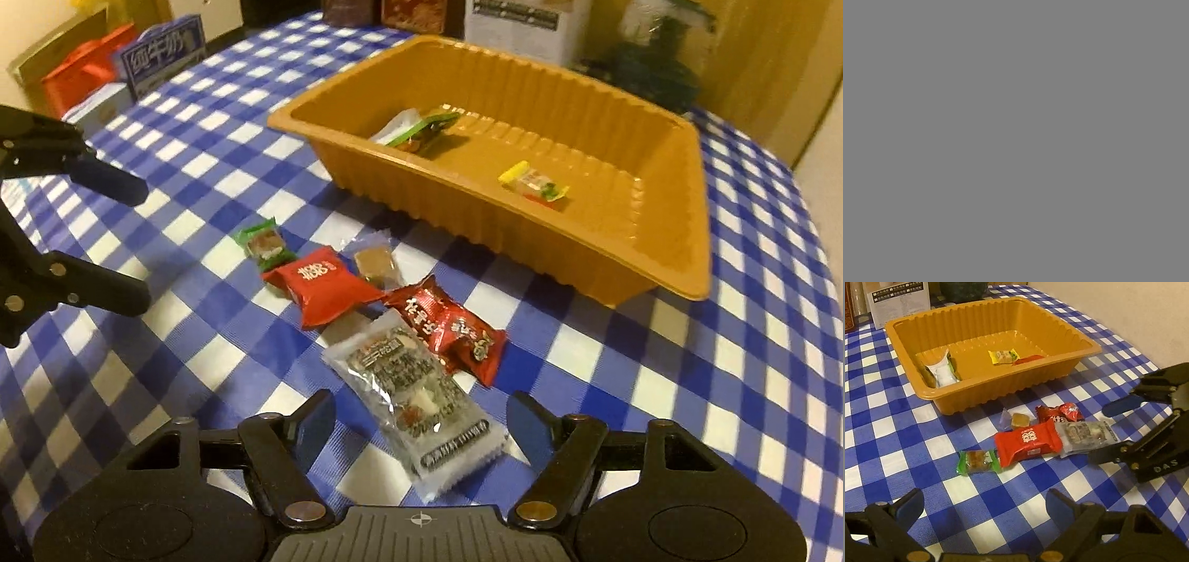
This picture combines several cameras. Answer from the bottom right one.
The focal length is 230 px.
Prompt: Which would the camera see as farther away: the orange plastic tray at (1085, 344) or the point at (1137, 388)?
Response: orange plastic tray at (1085, 344)

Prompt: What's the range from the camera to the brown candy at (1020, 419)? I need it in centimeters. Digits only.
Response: 26.8

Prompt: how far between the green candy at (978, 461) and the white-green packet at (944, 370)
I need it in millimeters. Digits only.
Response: 137

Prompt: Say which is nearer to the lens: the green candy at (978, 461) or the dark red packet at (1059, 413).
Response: green candy

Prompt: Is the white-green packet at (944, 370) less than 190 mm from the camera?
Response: no

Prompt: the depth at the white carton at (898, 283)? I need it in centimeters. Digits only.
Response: 35.4

